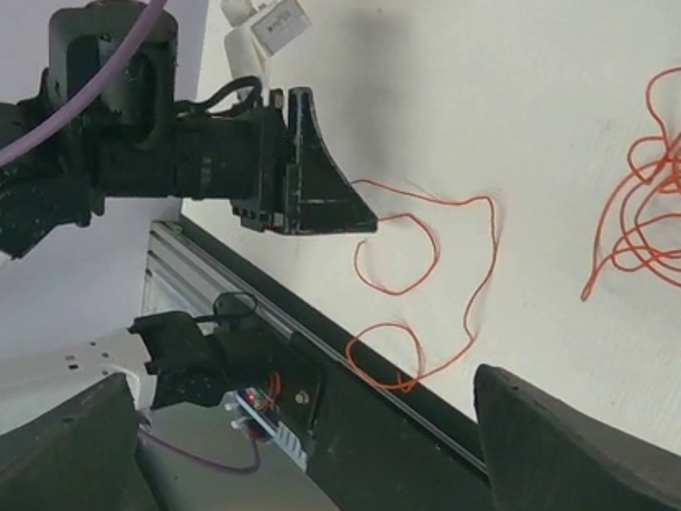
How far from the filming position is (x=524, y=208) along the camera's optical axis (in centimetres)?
44.1

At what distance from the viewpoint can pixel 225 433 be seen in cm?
75.6

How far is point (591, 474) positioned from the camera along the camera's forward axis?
0.287 feet

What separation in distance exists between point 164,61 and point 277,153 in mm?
96

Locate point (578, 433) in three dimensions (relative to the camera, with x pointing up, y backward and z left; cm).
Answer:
(-2.8, -10.0, -3.7)

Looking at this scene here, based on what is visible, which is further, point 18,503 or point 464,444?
point 464,444

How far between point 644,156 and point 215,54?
0.51m

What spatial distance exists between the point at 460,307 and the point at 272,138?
18.8 centimetres

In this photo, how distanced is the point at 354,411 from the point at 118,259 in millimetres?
464

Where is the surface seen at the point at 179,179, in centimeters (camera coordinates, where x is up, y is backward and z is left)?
(4.9, -41.5, 10.5)

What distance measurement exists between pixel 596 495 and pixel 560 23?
15.40 inches

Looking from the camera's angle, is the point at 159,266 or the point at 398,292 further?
the point at 159,266

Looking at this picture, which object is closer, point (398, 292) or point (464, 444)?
point (464, 444)

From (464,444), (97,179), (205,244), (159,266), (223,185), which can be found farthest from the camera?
(159,266)

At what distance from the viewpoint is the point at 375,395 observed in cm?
55.6

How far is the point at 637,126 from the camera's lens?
383mm

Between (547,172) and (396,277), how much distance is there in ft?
0.51

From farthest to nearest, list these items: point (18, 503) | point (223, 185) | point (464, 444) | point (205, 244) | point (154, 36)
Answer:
point (205, 244)
point (464, 444)
point (223, 185)
point (154, 36)
point (18, 503)

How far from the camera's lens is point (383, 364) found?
1.805 feet

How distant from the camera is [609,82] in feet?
1.30

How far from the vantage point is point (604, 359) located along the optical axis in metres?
0.40

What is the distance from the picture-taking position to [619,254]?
391mm

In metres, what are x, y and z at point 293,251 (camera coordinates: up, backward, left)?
(0.003, -0.641, 0.047)
